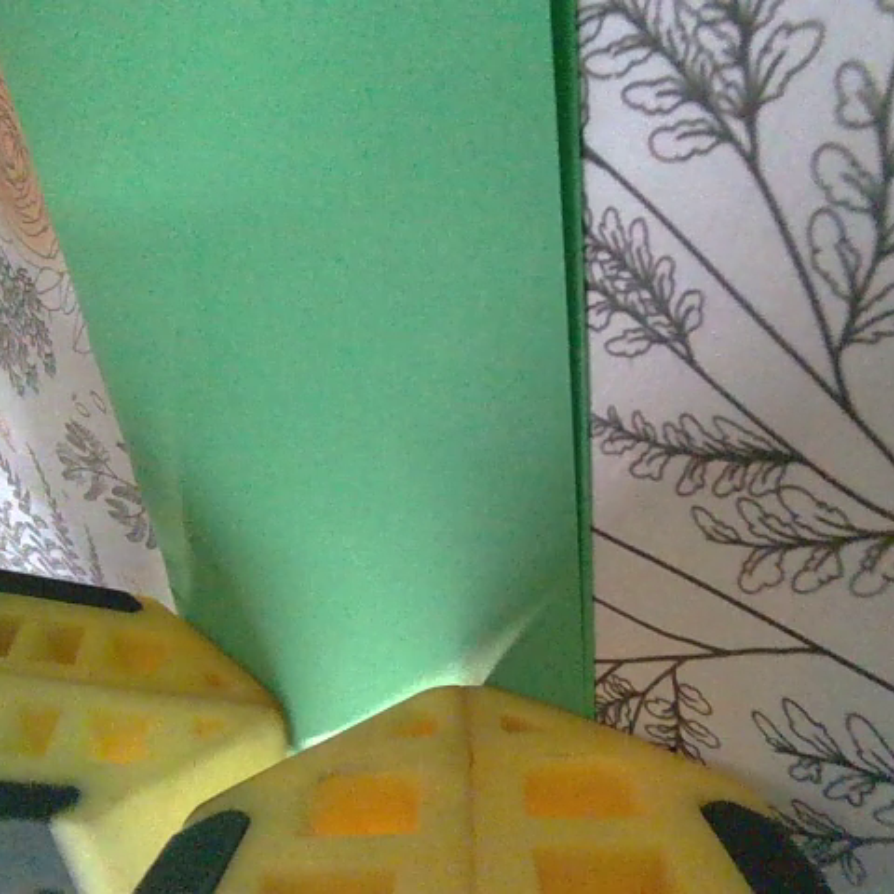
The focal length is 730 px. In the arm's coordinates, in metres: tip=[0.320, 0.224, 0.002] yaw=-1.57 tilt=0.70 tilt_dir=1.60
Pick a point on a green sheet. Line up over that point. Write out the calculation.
Green sheet: at (306, 194)
Where the gripper would land: (476, 723)
Offset right in the image ≈ -0.022 m
Offset up in the image ≈ 0.063 m
Image right, in the arm's axes = (cos(yaw), sin(yaw)) = (cos(-1.57), sin(-1.57)) = (0.001, -1.000)
Image up, in the arm's axes = (-sin(yaw), cos(yaw)) = (1.000, 0.001)
Move = offset right × image right + offset up × image up = -0.022 × (0.001, -1.000) + 0.063 × (1.000, 0.001) = (0.063, 0.022) m
Target = tip + move = (0.320, 0.224) + (0.063, 0.022) = (0.383, 0.246) m
Distance to move = √(0.063² + 0.022²) = 0.067 m
Lined up already (within 0.02 m)? 0.067 ≥ 0.02, so no
